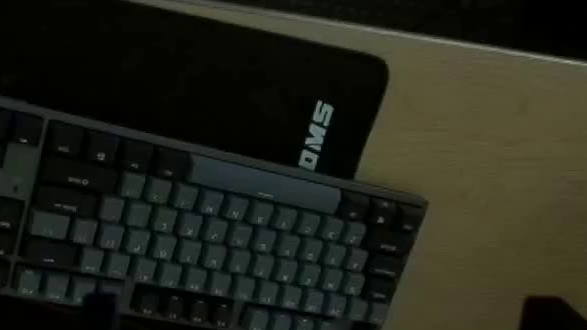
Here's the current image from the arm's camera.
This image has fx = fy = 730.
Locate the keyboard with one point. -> x=165, y=222
